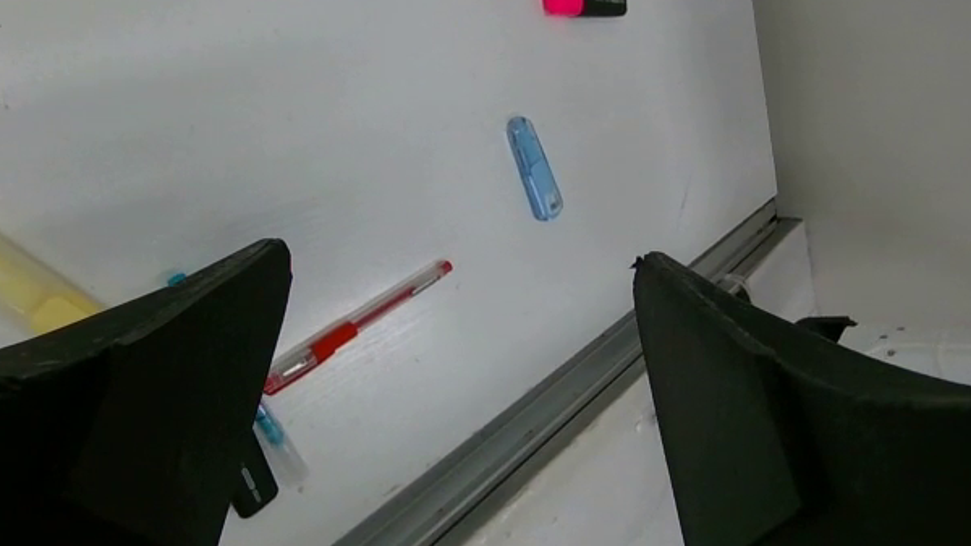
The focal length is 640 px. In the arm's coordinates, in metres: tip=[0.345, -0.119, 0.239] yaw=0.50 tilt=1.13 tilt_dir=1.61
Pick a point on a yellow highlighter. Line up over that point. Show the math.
Yellow highlighter: at (7, 276)
Where the gripper would land: (159, 239)
Offset right in the image ~ -0.063 m
Offset up in the image ~ -0.015 m
Image right, in the arm's axes = (cos(yaw), sin(yaw)) = (cos(0.50), sin(0.50)) = (0.878, 0.479)
Image up, in the arm's axes = (-sin(yaw), cos(yaw)) = (-0.479, 0.878)
Move = offset right * image right + offset up * image up = -0.063 * (0.878, 0.479) + (-0.015) * (-0.479, 0.878) = (-0.048, -0.043) m
Goal = tip + move = (0.345, -0.119) + (-0.048, -0.043) = (0.297, -0.162) m
Length of the move = sqrt((-0.048)**2 + (-0.043)**2) = 0.064 m
Lined up before the move (within 0.02 m)? 0.064 >= 0.02, so no
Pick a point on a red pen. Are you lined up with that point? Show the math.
Red pen: at (316, 349)
Where the gripper would land: (159, 239)
Offset right in the image ~ 0.089 m
Offset up in the image ~ -0.065 m
Image right, in the arm's axes = (cos(yaw), sin(yaw)) = (cos(0.50), sin(0.50)) = (0.878, 0.479)
Image up, in the arm's axes = (-sin(yaw), cos(yaw)) = (-0.479, 0.878)
Move = offset right * image right + offset up * image up = 0.089 * (0.878, 0.479) + (-0.065) * (-0.479, 0.878) = (0.109, -0.014) m
Goal = tip + move = (0.345, -0.119) + (0.109, -0.014) = (0.454, -0.133) m
Length of the move = sqrt(0.109**2 + (-0.014)**2) = 0.110 m
Lined up (within 0.02 m)? 0.110 >= 0.02, so no
